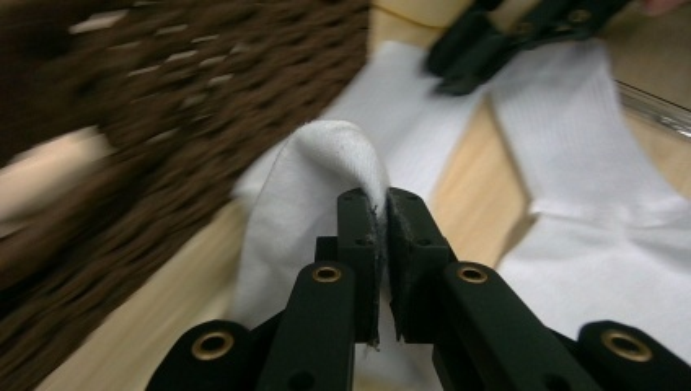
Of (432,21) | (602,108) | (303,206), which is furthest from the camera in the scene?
(432,21)

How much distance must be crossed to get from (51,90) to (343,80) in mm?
145

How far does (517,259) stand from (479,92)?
10.6 centimetres

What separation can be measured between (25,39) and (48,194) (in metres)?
0.044

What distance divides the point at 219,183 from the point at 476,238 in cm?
12.0

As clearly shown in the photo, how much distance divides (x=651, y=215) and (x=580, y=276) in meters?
0.054

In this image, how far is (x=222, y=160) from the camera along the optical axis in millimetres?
153

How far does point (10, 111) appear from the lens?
75mm

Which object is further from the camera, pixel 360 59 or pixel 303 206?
pixel 360 59

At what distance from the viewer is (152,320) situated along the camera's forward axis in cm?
14.5

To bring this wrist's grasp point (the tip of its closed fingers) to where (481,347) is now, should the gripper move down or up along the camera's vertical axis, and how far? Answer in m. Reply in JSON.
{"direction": "down", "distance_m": 0.016}

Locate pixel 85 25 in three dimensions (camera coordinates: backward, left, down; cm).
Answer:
(-7.9, 5.8, -3.8)

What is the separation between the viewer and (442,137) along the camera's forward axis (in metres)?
0.195

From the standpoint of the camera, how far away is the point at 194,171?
0.473ft

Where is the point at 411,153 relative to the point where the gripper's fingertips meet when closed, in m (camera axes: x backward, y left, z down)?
(-0.076, -0.026, -0.030)

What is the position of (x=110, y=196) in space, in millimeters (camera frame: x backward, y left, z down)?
(-116, 78, 0)

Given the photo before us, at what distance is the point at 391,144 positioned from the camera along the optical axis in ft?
0.633

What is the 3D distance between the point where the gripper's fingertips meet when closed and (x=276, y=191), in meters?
0.039

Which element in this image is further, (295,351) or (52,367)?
(52,367)

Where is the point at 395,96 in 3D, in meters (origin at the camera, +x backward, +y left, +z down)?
(-0.211, -0.030, -0.059)

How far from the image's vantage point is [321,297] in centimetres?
6.5

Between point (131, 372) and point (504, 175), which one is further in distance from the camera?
point (504, 175)

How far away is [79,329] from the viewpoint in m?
0.134

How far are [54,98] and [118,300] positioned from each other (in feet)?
0.311

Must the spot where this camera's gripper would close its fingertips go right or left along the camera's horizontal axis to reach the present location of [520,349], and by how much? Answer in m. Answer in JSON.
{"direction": "right", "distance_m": 0.016}

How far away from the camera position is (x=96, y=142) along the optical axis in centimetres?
9.6

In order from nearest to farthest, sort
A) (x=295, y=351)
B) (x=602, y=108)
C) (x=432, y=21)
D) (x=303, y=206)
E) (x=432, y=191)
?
(x=295, y=351)
(x=303, y=206)
(x=432, y=191)
(x=602, y=108)
(x=432, y=21)
